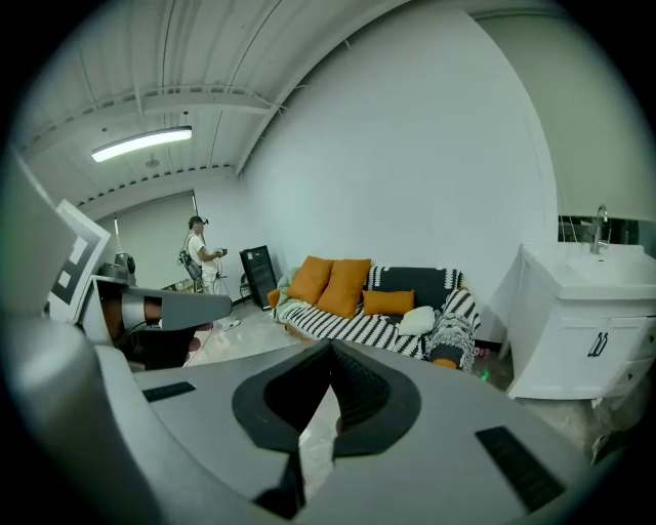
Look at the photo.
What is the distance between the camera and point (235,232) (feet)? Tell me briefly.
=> Measured from the camera, point (235,232) is 9.4 ft away.
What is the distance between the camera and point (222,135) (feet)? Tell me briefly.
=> Measured from the camera, point (222,135) is 5.7 ft away.
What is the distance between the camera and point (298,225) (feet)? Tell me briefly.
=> Measured from the camera, point (298,225) is 6.3 ft away.
